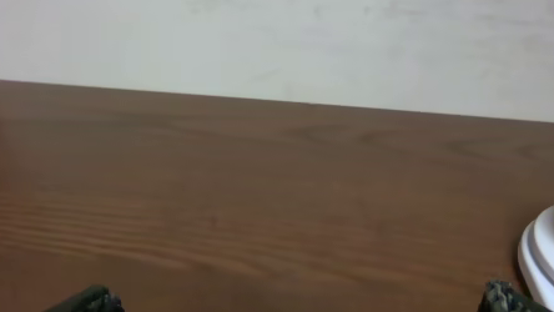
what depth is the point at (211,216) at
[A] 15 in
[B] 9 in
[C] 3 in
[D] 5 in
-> A
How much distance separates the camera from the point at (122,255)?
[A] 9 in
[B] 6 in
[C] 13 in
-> C
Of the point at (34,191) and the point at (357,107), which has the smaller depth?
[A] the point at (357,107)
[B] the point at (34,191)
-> B
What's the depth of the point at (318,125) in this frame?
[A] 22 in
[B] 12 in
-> A
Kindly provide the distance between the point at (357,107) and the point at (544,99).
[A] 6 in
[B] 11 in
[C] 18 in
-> B
